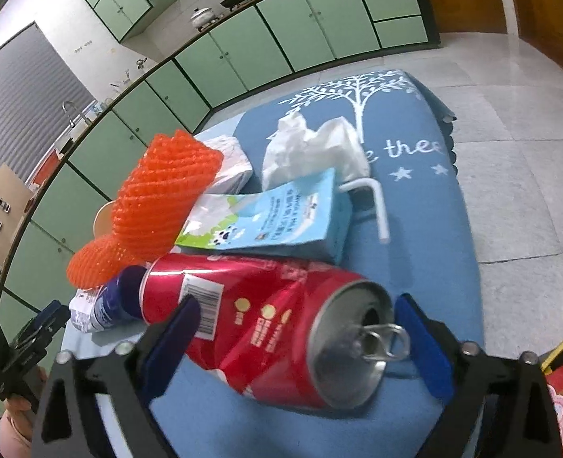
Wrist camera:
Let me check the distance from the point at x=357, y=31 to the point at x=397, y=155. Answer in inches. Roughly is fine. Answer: approx. 71 inches
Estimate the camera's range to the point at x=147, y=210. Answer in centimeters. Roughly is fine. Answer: approx. 18 centimeters
